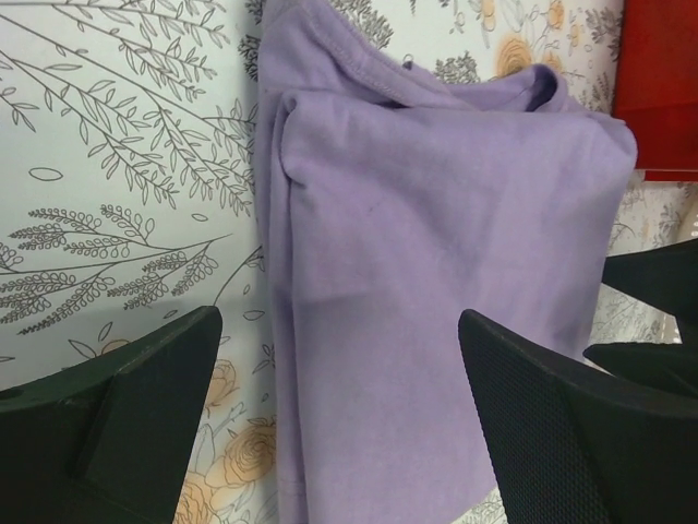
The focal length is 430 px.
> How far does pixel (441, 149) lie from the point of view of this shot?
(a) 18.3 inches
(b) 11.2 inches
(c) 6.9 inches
(c)
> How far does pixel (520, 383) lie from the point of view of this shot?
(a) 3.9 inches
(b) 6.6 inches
(a)
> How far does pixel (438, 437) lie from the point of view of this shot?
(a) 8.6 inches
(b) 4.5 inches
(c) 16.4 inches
(a)
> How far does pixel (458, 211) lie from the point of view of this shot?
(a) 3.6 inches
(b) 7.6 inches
(b)
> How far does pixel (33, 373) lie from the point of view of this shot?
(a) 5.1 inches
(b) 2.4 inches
(a)
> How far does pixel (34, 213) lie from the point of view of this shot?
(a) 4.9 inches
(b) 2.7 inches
(a)
